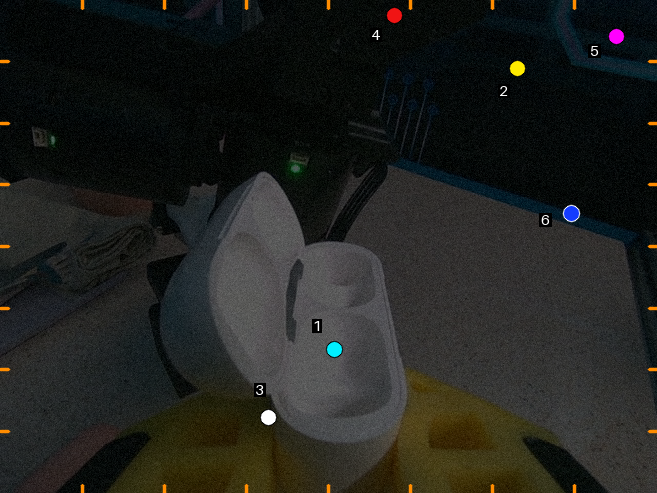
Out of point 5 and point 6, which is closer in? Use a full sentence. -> For point 5 versus point 6, closer to the camera is point 5.
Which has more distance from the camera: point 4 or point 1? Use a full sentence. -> As for point 1 and point 4, the farther away is point 4.
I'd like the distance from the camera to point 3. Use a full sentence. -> The z-distance from the camera to point 3 is 64 millimeters.
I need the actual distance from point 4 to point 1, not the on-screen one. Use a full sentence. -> The actual distance between point 4 and point 1 is close to 93 millimeters.
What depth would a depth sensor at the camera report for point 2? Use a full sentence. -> The z-distance from the camera to point 2 is 594 millimeters.
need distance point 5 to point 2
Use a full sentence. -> A string stretched from point 5 to point 2 would measure 120 millimeters.
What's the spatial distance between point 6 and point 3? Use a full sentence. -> The distance of point 6 from point 3 is about 709 millimeters.
